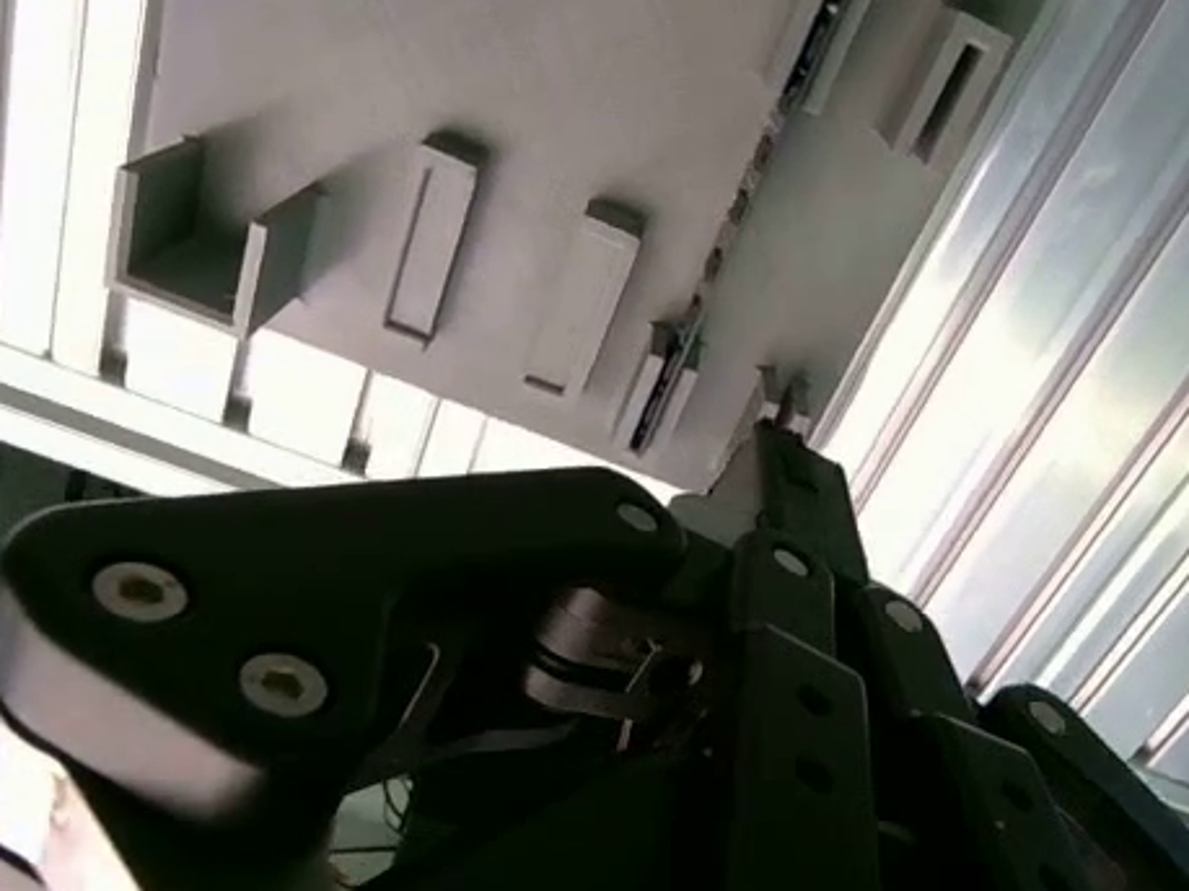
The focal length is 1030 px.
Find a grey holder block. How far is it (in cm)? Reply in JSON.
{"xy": [226, 275], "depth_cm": 28.7}
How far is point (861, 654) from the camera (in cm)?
11.9
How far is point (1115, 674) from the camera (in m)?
0.383
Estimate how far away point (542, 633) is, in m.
0.108
